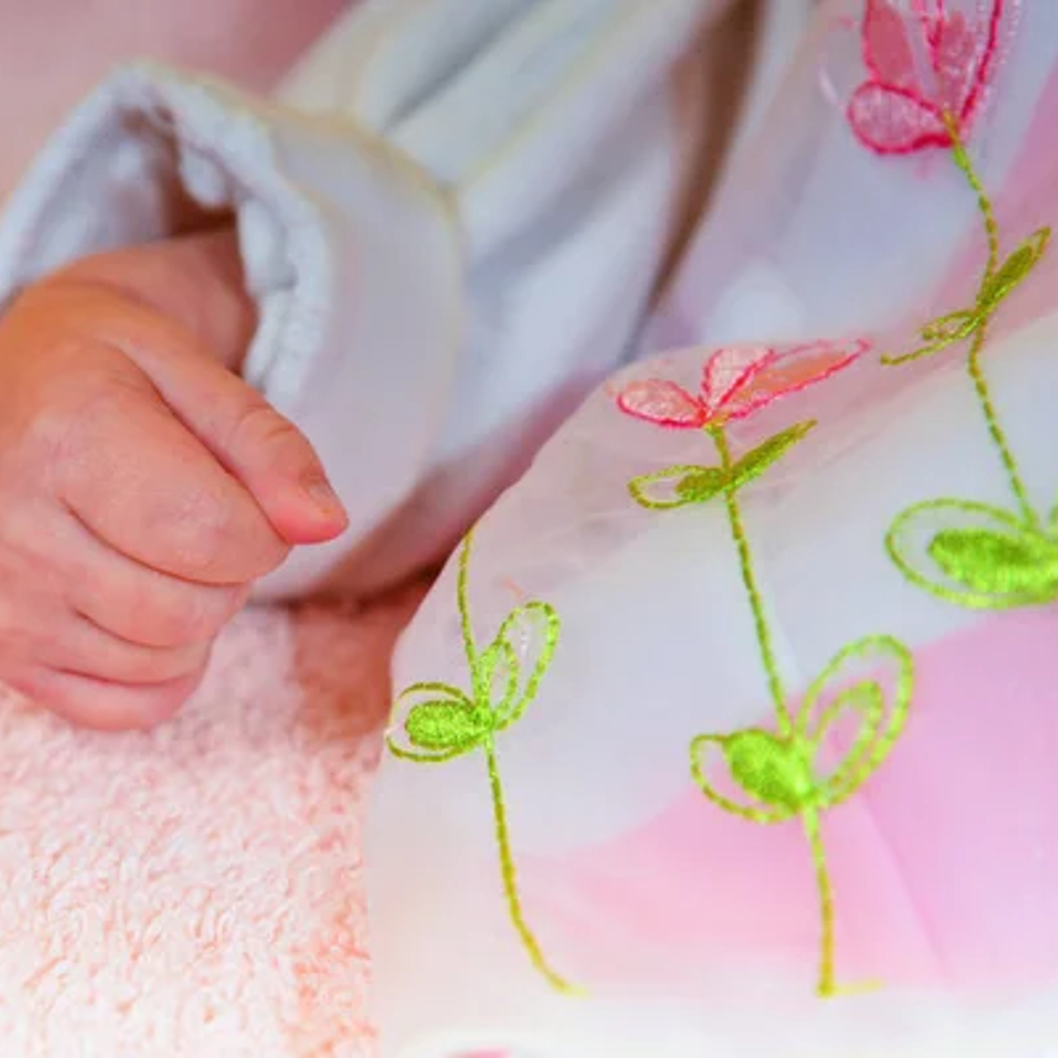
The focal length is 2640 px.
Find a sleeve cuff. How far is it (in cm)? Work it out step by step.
Position in the image: (300, 271)
Edge pixels: (51, 144), (448, 392)
Size in pixels = √((448 - 51)² + (392 - 144)²) = 468 px
True size ≈ 5.2 cm
Depth = focal length × true size / size in pixels = 2640 × 5.2 / 468 = 29.3 cm
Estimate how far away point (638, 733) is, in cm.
22.6
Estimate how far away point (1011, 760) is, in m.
0.216
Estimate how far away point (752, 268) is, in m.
0.299
